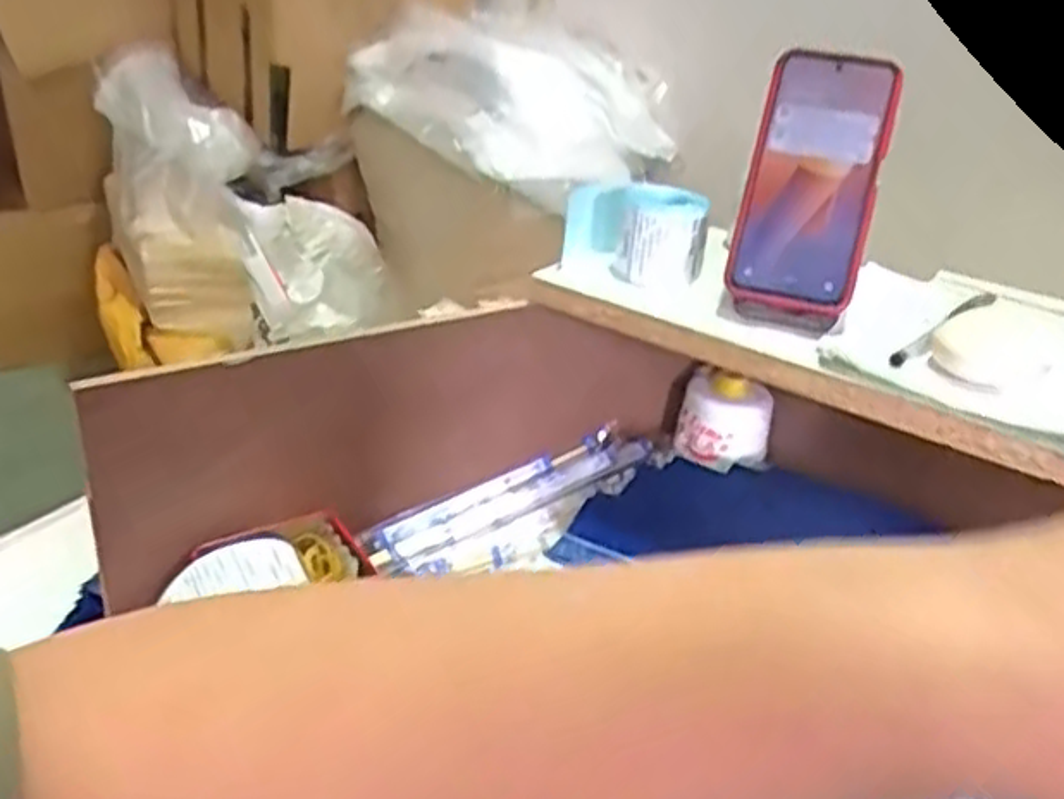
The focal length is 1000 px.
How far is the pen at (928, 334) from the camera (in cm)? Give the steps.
Edges: (890, 365), (991, 292)
True size across the view ≈ 7.9 cm
Apparent size = √((991 − 890)² + (365 − 292)²) = 125 px
Distance = focal length × true size / apparent size = 1000 × 7.9 / 125 = 63.2 cm
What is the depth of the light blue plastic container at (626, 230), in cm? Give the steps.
Edges: (563, 235), (706, 235)
True size across the view ≈ 9.8 cm
Apparent size = 706 − 563 = 143 px
Distance = focal length × true size / apparent size = 1000 × 9.8 / 143 = 68.5 cm
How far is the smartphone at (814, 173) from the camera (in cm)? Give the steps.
Edges: (843, 54), (778, 323)
True size across the view ≈ 17.4 cm
Apparent size = √((843 − 778)² + (323 − 54)²) = 277 px
Distance = focal length × true size / apparent size = 1000 × 17.4 / 277 = 62.8 cm
